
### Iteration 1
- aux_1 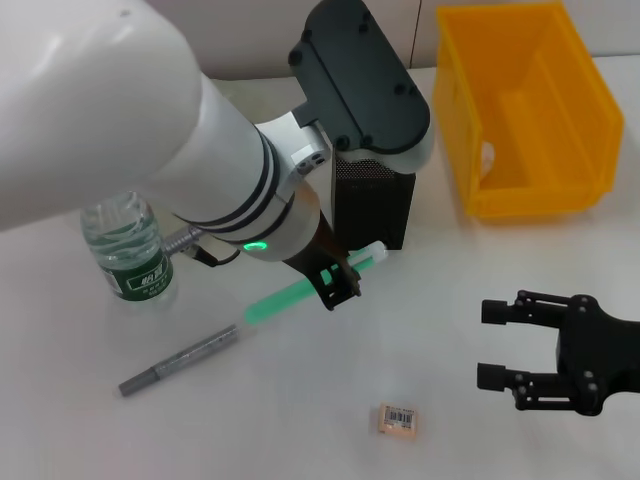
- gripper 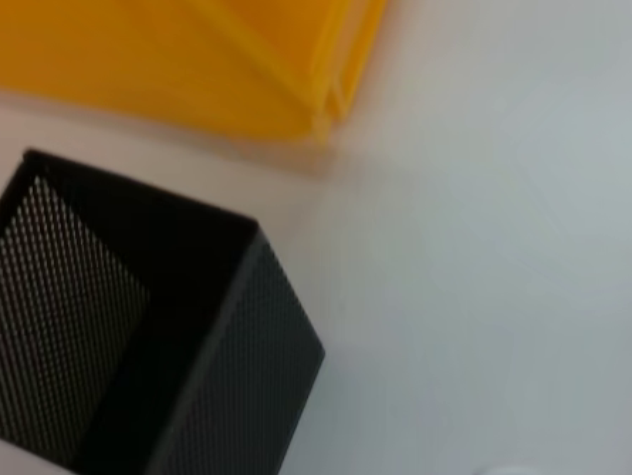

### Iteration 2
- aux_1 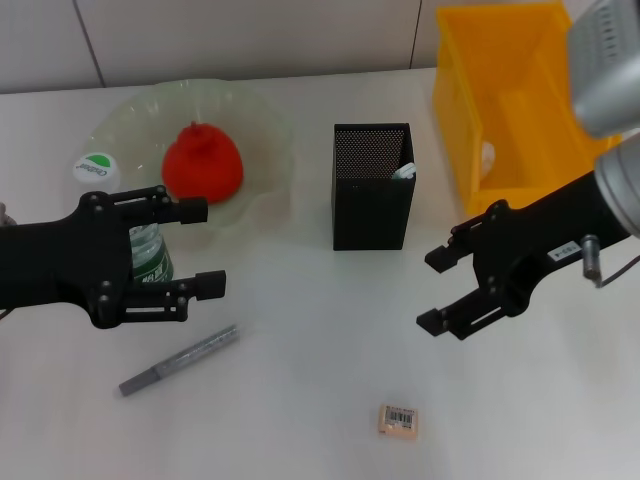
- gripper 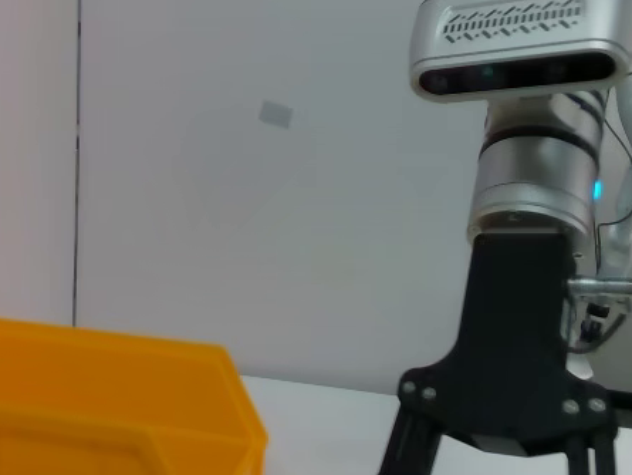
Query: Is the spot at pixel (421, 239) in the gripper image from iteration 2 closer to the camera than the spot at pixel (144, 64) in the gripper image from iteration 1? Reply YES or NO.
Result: NO

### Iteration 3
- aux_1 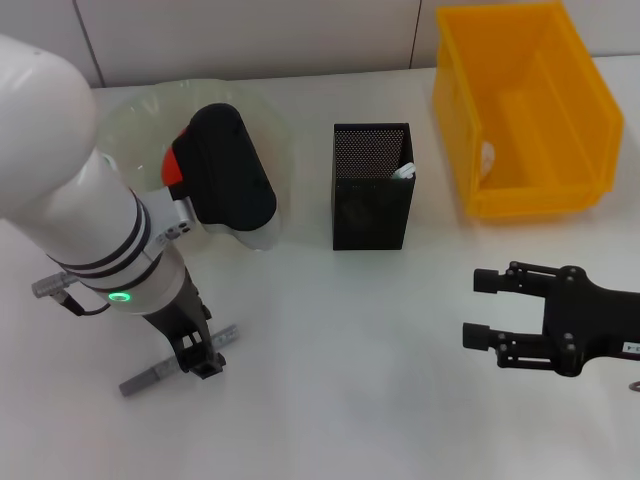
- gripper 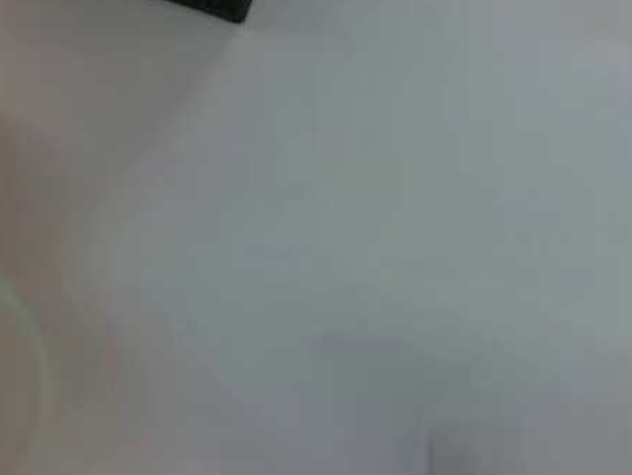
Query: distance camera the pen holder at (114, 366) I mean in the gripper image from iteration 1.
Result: 0.309 m
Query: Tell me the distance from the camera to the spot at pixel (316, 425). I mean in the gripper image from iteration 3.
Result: 0.209 m
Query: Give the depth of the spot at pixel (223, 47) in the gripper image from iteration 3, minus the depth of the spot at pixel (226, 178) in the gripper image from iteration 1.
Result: -0.117 m
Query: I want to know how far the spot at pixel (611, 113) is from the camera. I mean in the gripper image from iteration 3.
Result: 0.217 m
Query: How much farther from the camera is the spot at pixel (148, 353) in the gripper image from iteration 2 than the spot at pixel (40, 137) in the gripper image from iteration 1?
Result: 0.207 m
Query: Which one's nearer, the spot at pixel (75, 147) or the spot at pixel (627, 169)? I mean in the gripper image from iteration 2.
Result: The spot at pixel (75, 147)
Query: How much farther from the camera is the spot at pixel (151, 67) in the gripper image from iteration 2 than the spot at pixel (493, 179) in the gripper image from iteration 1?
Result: 0.497 m
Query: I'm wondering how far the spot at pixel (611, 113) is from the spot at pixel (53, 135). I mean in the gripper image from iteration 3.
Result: 0.143 m
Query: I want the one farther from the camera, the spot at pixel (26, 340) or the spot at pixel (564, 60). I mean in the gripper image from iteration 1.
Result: The spot at pixel (564, 60)
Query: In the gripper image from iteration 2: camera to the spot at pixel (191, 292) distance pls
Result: 0.860 m
